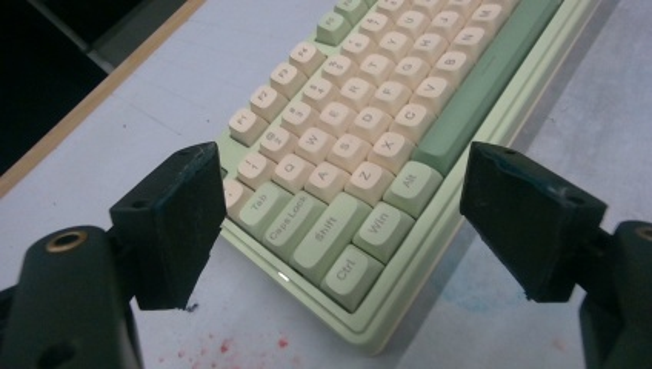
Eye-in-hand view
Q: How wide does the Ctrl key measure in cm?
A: 1.6
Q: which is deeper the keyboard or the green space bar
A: keyboard
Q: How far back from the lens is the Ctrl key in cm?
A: 13.1
